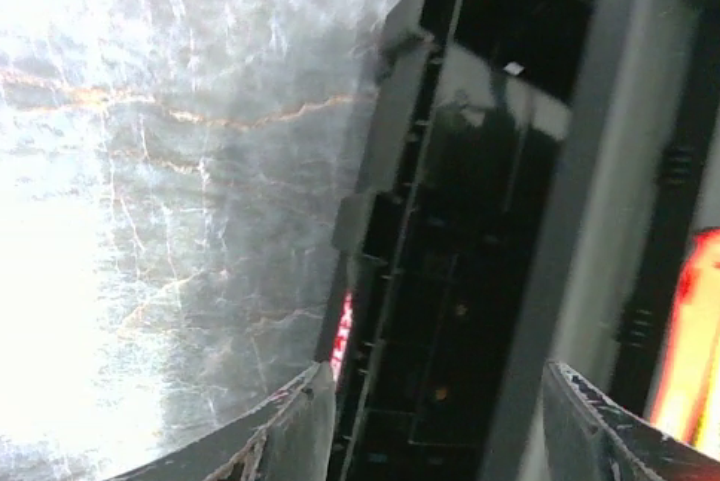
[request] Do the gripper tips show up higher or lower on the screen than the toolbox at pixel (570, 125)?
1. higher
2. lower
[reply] 2.
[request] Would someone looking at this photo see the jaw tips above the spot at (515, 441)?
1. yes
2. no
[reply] 1.
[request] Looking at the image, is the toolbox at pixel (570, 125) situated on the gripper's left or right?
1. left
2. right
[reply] 2.
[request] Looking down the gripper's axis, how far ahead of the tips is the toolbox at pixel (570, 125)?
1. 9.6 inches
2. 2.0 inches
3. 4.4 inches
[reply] 3.
